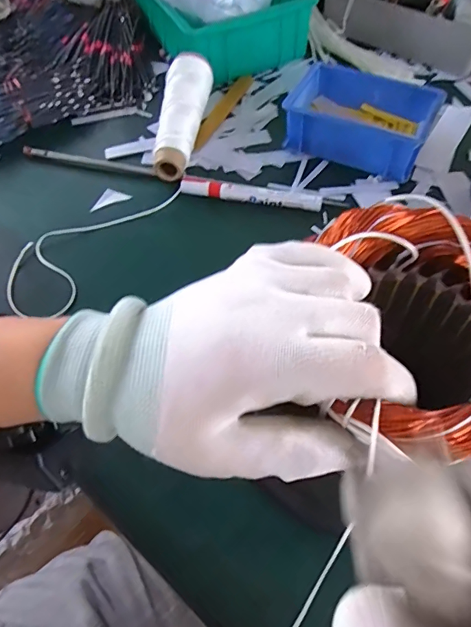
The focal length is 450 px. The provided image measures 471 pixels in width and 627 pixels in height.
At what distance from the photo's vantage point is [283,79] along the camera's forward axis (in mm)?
572

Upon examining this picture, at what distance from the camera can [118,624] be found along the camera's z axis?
1.336ft

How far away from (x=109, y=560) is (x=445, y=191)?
51.4cm

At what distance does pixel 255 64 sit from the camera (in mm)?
579

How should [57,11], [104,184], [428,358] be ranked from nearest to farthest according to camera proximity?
[428,358] < [104,184] < [57,11]

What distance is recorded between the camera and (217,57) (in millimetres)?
542

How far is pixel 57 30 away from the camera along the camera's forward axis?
60.4 centimetres

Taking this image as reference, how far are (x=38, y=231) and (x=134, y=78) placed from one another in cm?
26.6

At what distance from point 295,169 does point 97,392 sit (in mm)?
371

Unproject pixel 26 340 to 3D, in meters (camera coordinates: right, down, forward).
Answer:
(-0.105, 0.014, 0.225)

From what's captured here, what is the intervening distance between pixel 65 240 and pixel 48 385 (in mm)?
274

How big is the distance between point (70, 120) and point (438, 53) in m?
0.475

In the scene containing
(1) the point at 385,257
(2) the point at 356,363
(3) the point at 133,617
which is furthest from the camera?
(3) the point at 133,617

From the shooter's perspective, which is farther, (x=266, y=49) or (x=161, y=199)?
(x=266, y=49)

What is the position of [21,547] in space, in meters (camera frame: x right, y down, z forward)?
(-0.275, 0.301, 0.575)

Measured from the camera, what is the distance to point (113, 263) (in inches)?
18.31

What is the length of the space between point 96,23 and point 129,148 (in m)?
0.246

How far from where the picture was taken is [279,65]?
0.594 meters

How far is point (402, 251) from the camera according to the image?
0.243m

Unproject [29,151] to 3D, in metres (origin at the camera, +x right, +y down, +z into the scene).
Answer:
(-0.234, -0.184, 0.506)

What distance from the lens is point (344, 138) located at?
0.457 metres

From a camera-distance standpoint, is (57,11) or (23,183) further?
(57,11)

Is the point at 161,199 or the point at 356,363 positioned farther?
the point at 161,199
